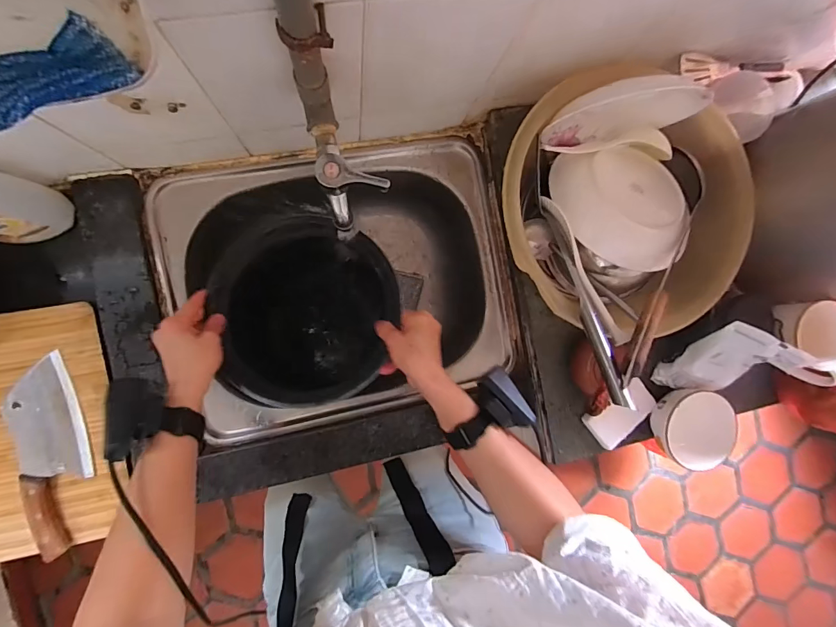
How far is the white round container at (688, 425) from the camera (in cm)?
56.8
